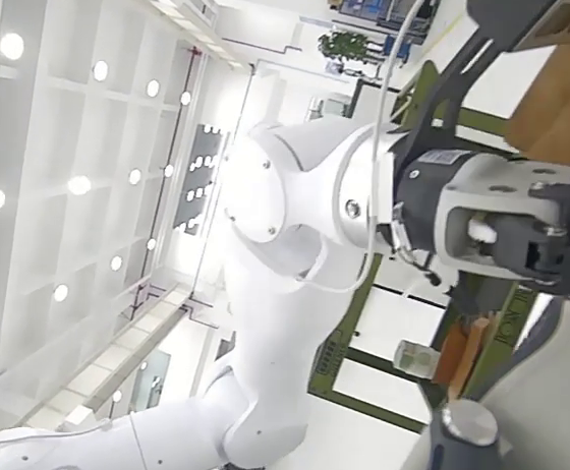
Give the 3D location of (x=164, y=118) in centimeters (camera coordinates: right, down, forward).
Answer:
(-135.4, -133.9, 545.0)

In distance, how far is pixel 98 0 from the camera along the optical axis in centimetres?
425.1

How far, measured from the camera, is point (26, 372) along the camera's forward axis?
4602 millimetres

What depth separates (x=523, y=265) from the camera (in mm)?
210

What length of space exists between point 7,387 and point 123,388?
1366 mm

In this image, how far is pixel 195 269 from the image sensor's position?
18.872 ft

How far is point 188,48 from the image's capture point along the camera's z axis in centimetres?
541.5

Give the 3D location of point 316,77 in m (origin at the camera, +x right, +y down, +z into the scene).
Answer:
(0.298, -1.556, 4.914)

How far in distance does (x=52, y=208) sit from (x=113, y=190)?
0.801 meters

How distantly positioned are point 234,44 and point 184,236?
2.181 m

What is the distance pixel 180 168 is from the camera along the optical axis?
563.7 cm

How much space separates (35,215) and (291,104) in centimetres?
273.6

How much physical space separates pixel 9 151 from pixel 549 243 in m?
4.421

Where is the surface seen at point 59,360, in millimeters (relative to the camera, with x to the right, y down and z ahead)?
(-2457, 1346, 4991)

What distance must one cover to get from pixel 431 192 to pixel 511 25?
7.8 cm

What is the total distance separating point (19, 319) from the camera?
14.507 feet

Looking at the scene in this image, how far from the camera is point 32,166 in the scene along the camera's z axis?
407.8cm

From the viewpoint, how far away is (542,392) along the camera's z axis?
9.0cm
